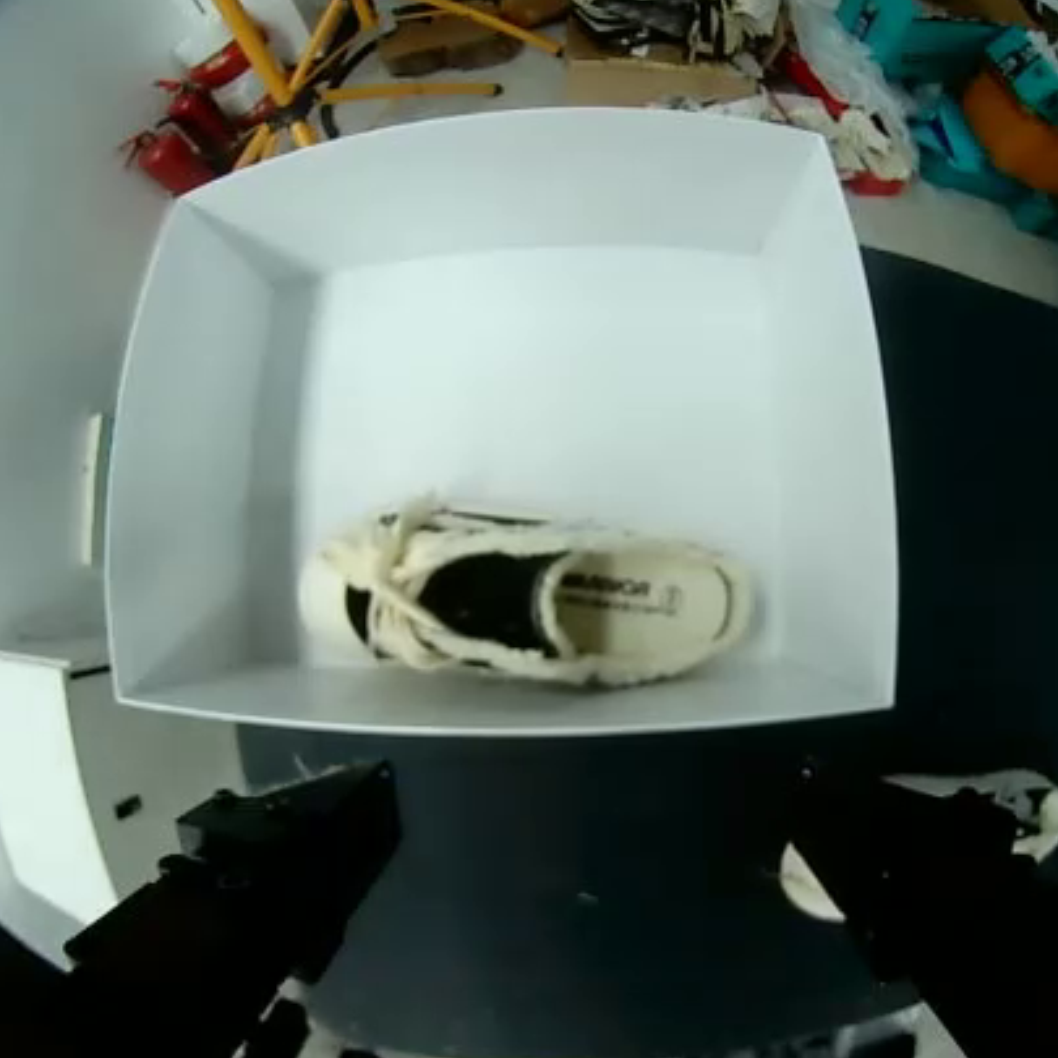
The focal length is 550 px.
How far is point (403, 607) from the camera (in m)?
0.261
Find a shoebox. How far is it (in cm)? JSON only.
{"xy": [387, 317], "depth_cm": 34.0}
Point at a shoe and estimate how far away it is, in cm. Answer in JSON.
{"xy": [429, 589], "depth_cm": 28.2}
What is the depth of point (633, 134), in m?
0.219
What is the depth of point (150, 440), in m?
0.233
